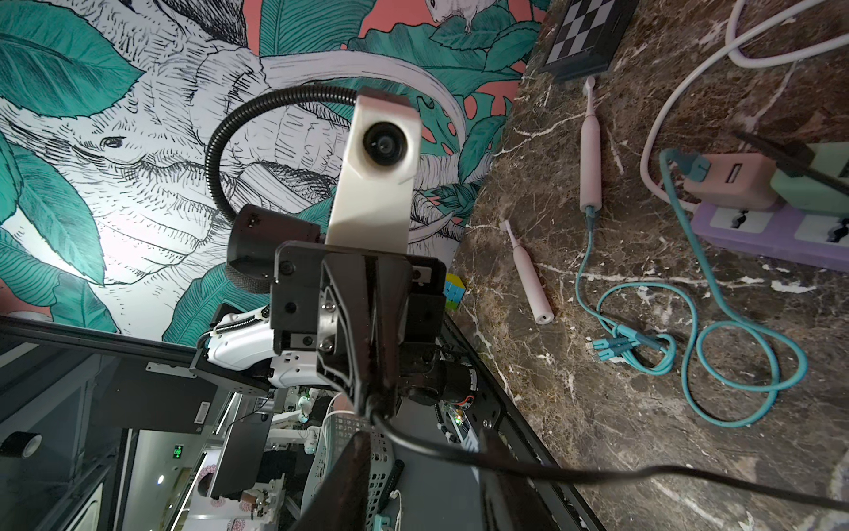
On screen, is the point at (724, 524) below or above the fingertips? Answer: The point at (724, 524) appears below the fingertips in the photo.
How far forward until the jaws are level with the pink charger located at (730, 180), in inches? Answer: Estimated 5.7 inches.
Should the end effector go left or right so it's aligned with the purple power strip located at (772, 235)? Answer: Going by the photo, right.
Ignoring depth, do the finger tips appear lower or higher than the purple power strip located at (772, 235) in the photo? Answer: In the photo, the finger tips appear lower than the purple power strip located at (772, 235).
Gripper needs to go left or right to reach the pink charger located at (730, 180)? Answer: Hmm, right.
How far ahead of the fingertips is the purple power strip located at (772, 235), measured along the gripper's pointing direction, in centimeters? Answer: Roughly 13.7 centimeters.
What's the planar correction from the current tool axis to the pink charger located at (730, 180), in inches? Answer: The gripper should go 8.2 inches right and 2.0 inches up.
